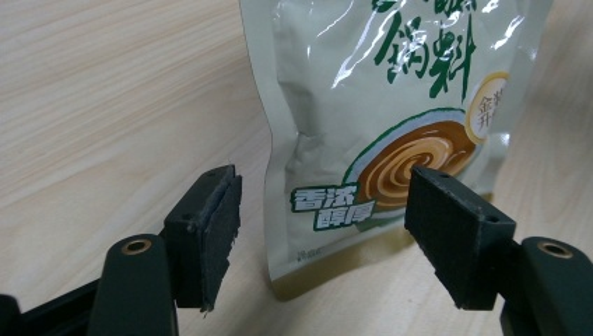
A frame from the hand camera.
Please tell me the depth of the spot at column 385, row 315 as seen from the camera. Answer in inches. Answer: 5.2 inches
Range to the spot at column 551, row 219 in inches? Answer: 6.8 inches
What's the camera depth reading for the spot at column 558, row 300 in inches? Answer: 2.0 inches
